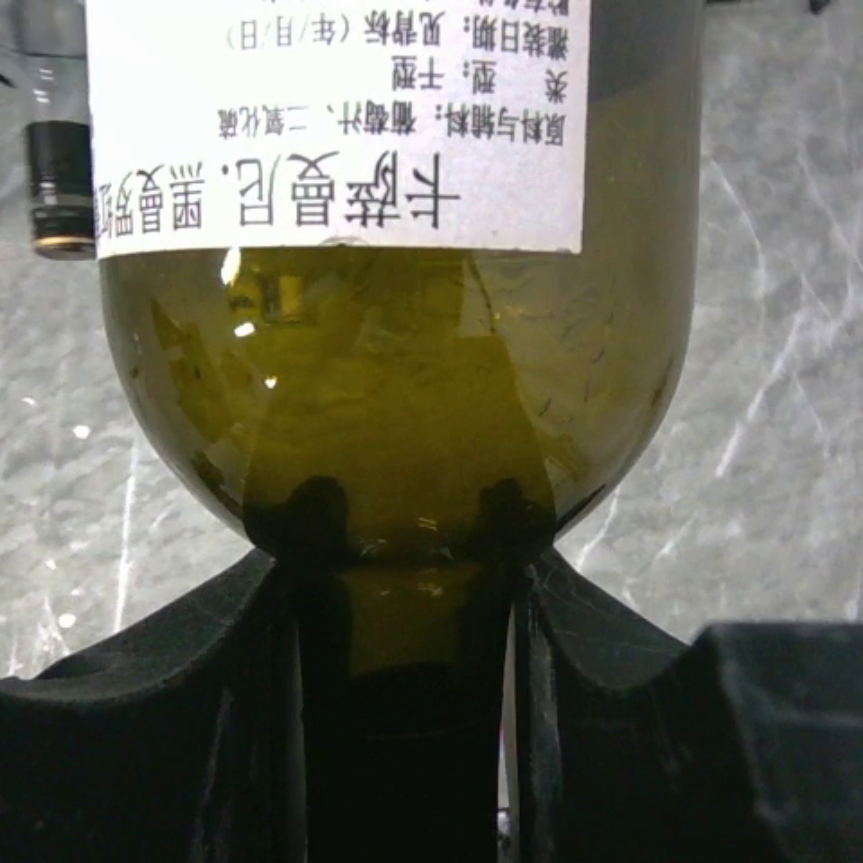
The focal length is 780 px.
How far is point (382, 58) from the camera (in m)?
0.075
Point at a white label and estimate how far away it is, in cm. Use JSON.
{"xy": [313, 121], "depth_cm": 7.6}
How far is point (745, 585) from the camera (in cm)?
35.9
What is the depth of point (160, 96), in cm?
8.1
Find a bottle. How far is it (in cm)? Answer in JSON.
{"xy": [398, 171], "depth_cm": 7.7}
